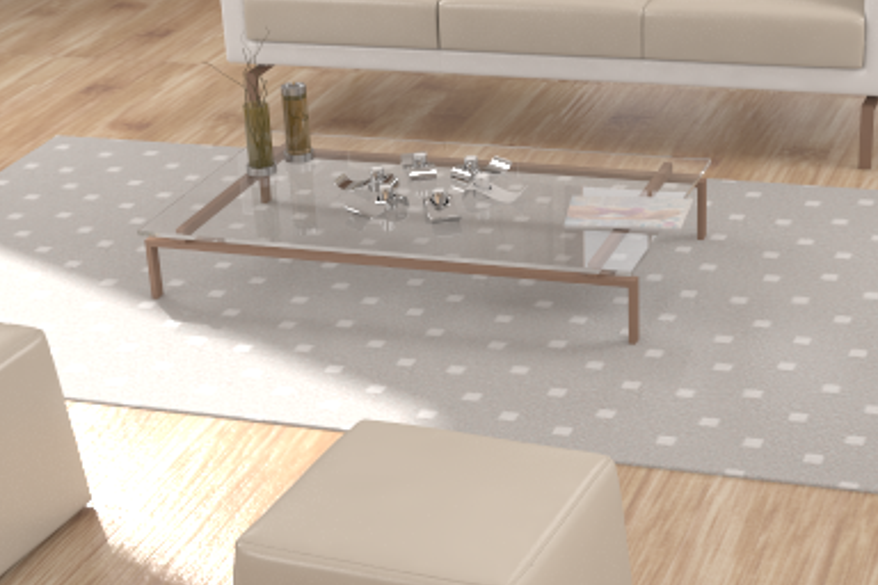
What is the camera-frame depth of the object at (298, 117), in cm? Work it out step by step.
Opposite edges: (293, 81), (299, 163)
Actual size across the line of sight ≈ 20.4 cm
Size in the image = √((299 - 293)² + (163 - 81)²) = 82 px
Focal length ≈ 2030 px
Depth = focal length × actual size / size in the image = 2030 × 20.4 / 82 = 505.0 cm
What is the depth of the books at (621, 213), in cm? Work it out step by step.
Opposite edges: (567, 210), (689, 212)
Actual size across the line of sight ≈ 27.3 cm
Size in the image = √((689 - 567)² + (212 - 210)²) = 122 px
Depth = focal length × actual size / size in the image = 2030 × 27.3 / 122 = 454.3 cm
